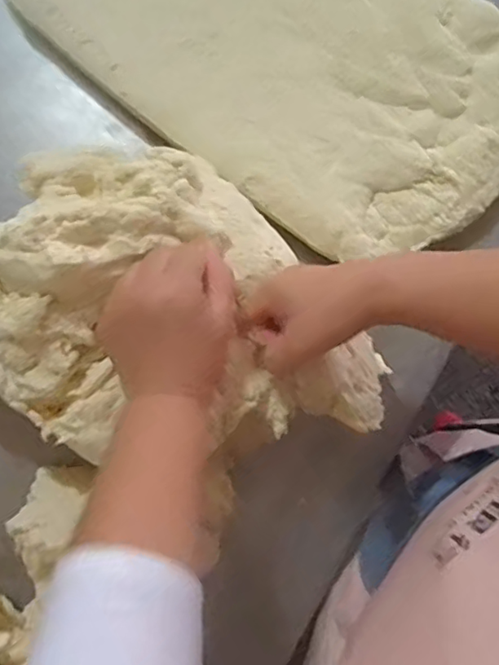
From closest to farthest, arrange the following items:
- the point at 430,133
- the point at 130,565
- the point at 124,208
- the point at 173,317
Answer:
the point at 130,565 < the point at 173,317 < the point at 124,208 < the point at 430,133

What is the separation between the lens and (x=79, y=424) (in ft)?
1.501

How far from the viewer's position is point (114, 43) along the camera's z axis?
0.553m

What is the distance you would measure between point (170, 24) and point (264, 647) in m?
0.574

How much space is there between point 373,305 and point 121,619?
0.781 feet

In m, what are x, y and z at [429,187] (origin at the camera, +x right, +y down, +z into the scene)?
(0.174, -0.141, 0.539)

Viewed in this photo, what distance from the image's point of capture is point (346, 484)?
571 mm

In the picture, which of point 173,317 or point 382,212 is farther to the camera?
point 382,212

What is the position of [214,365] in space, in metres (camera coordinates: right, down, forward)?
(-0.024, 0.021, 0.415)

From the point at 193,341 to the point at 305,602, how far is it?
28.0 centimetres

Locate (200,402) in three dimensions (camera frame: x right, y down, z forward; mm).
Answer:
(-33, 45, 409)

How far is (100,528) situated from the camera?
0.354m

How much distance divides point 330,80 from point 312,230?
15.3 centimetres

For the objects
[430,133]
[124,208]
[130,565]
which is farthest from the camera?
[430,133]

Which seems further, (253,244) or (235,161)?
(235,161)

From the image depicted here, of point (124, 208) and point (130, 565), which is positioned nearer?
point (130, 565)

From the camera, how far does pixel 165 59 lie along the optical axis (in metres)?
0.554

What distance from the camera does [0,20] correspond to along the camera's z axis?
0.593m

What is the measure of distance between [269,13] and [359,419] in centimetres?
40.1

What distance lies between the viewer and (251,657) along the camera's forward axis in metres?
0.514

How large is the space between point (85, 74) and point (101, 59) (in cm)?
2.4

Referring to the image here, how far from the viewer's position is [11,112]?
23.35 inches

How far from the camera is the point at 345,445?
57.2 cm
